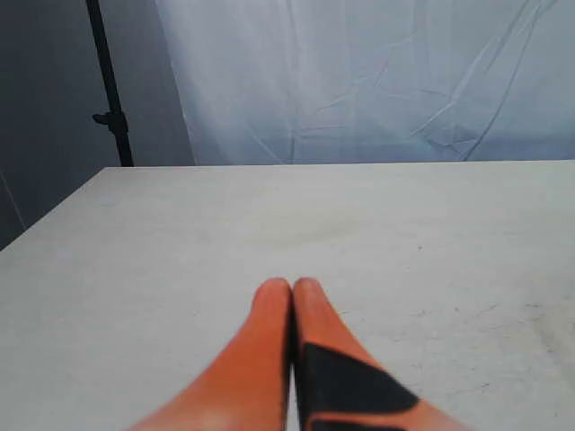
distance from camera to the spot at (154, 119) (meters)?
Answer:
0.792 meters
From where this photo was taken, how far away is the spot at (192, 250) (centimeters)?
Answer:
51.0 centimeters
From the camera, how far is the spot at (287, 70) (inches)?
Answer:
28.2 inches
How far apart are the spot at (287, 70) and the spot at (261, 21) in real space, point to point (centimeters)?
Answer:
8.2 centimeters
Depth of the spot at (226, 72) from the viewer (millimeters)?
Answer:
730 millimeters
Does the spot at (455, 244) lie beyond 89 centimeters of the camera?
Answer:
no
